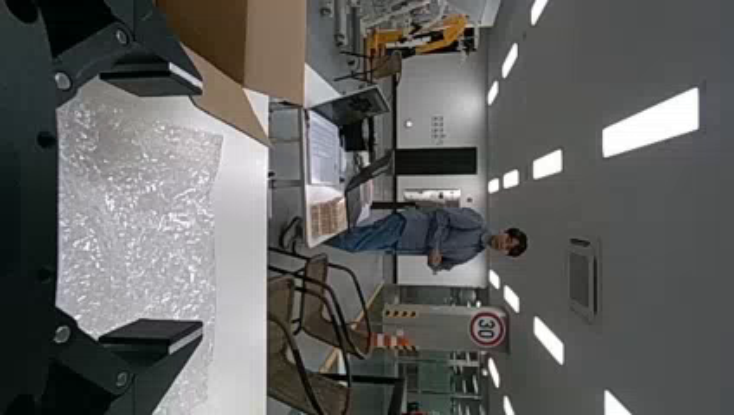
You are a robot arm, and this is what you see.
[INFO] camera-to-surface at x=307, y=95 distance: 1.19 m
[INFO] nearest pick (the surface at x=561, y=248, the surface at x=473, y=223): the surface at x=473, y=223
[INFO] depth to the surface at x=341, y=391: 1.65 m
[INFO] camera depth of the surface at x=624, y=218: 3.16 m
